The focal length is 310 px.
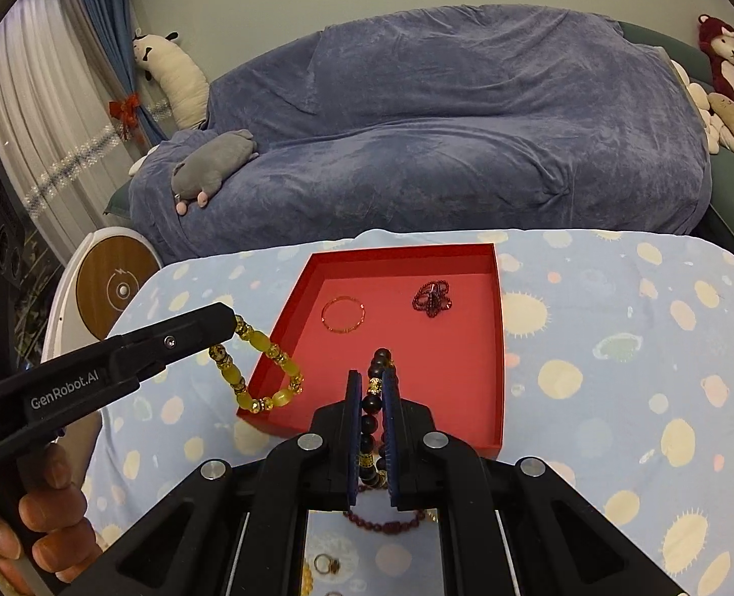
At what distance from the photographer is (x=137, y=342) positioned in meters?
0.09

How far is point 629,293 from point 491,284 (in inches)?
7.41

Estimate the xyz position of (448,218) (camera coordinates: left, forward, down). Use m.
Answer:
(-0.232, 0.851, -0.227)

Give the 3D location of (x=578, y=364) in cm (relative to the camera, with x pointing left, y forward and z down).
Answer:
(-21.3, 26.0, 6.6)

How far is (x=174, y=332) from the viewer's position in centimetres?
11.0

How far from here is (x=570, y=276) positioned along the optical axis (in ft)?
1.11

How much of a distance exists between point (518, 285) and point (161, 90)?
2165 mm

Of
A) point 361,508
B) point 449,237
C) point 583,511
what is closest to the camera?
point 583,511

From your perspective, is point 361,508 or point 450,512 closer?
point 450,512

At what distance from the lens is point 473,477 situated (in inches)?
2.42

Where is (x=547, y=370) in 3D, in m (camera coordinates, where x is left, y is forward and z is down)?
(-0.179, 0.269, 0.071)

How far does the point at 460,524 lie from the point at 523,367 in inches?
10.68

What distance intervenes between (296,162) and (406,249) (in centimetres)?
84.6

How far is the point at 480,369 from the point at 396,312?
0.410 feet

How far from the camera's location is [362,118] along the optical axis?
1089 millimetres

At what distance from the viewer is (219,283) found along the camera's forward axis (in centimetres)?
53.5

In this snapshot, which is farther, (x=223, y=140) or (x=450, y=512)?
(x=223, y=140)

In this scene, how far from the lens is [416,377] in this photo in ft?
1.01

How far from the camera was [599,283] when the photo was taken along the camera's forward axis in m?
0.32

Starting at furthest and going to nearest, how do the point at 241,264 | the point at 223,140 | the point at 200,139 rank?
the point at 200,139, the point at 223,140, the point at 241,264

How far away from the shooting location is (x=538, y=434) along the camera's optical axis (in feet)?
0.75

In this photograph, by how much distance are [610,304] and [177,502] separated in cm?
41.2

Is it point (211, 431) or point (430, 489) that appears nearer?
point (430, 489)
